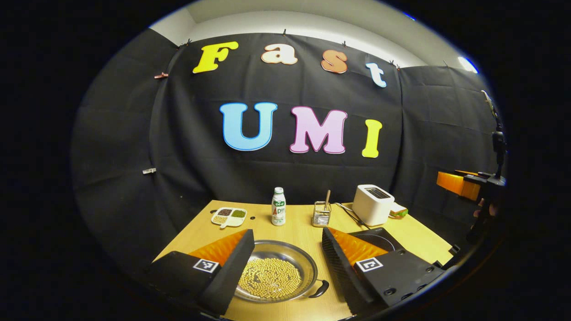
From the viewpoint of this photo, the wooden table @ (295, 228) is 23.5 inches away.
From the viewpoint of this photo, the sandwich @ (398, 210) is 21.3 inches away.
From the viewpoint of this photo, the shallow steel pot @ (308, 270) is 12.4 inches away.
From the viewpoint of this photo, the point at (295, 101) is 31.9 inches away.
From the viewpoint of this photo, the point at (398, 101) is 32.2 inches away.
From the viewpoint of this photo, the point at (275, 73) is 29.7 inches away.
The camera is separated from the point at (318, 223) by 23.7 inches.
